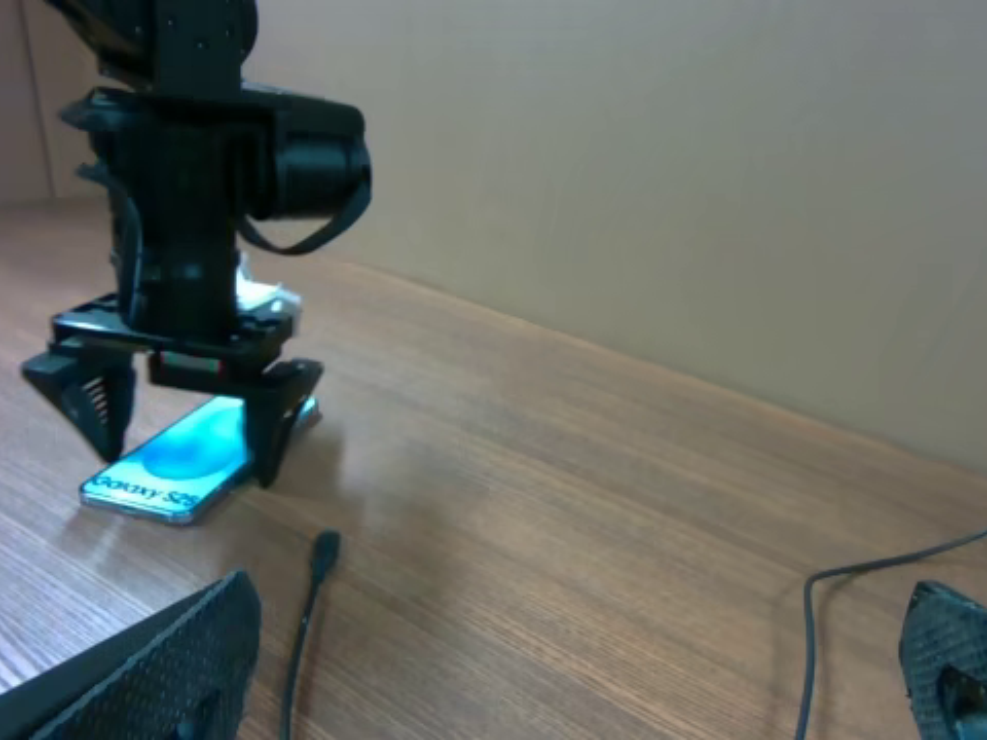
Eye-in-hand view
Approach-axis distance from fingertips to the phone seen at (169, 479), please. approx. 243mm
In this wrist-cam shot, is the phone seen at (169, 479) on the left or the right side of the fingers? left
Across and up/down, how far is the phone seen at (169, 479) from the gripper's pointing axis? left: 237mm and down: 144mm
